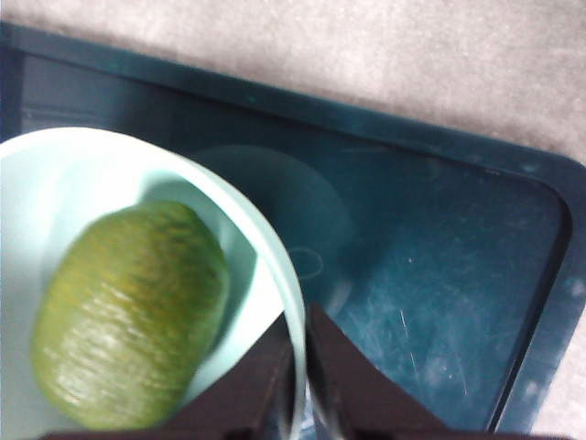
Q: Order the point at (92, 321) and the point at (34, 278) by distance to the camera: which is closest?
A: the point at (92, 321)
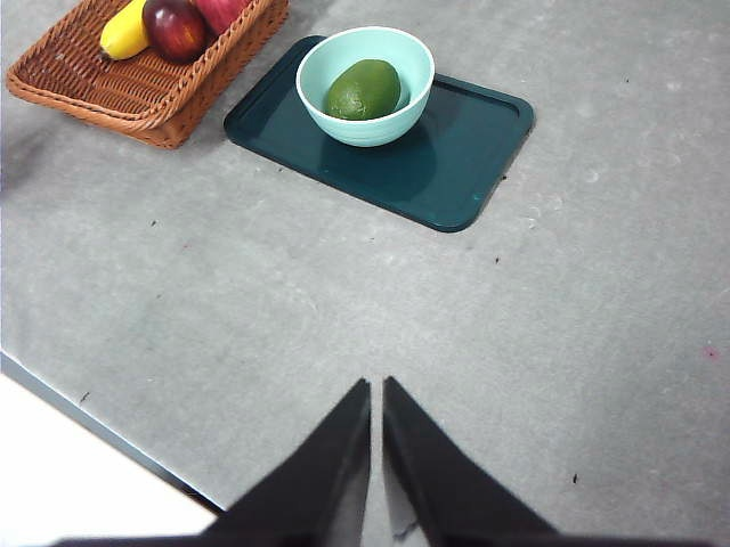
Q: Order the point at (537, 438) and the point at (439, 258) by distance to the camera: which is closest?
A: the point at (537, 438)
